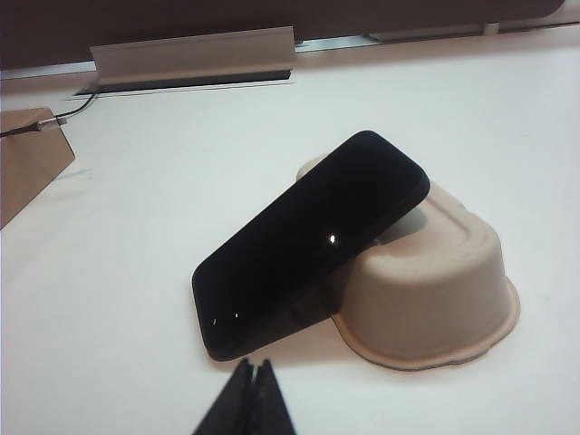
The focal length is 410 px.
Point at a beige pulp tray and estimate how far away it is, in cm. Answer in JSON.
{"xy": [430, 281], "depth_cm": 21.3}
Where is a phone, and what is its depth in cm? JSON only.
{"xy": [308, 237], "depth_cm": 24.7}
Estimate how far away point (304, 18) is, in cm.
71.0
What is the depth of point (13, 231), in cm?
38.5
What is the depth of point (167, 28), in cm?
74.4
